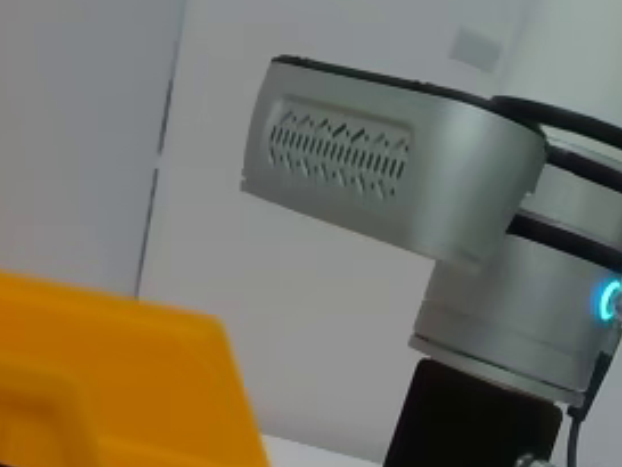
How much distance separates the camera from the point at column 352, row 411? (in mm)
About 897 millimetres

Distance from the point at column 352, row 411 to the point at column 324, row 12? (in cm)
About 25.6 centimetres

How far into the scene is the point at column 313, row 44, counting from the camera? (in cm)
About 88.3 centimetres

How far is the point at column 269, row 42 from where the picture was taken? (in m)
About 0.890 metres

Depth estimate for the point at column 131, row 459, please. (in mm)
About 613 millimetres

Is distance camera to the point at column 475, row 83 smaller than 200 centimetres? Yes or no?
Yes

